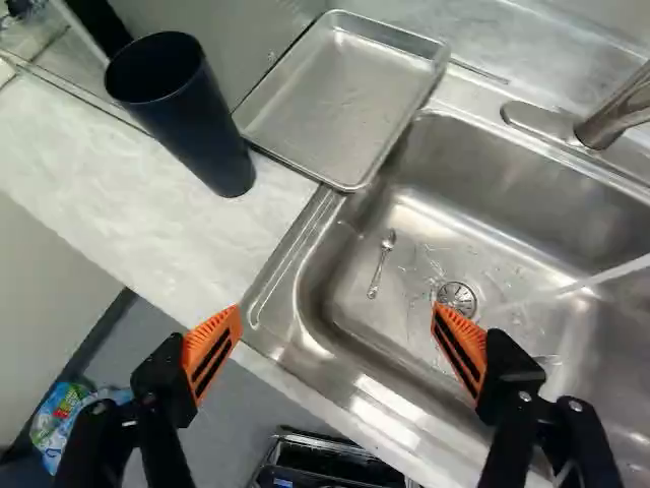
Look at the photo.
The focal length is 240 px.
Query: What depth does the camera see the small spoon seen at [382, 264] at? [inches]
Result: That's 20.1 in.
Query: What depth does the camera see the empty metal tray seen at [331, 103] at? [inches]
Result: That's 15.0 in.
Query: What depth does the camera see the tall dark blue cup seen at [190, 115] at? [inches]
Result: That's 8.1 in.
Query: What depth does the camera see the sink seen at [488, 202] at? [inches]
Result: That's 18.0 in.
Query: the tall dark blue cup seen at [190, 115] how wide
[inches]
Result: Close to 3.0 in.
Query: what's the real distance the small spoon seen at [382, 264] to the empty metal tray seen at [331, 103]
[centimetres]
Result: Around 31.2 cm, point to point.
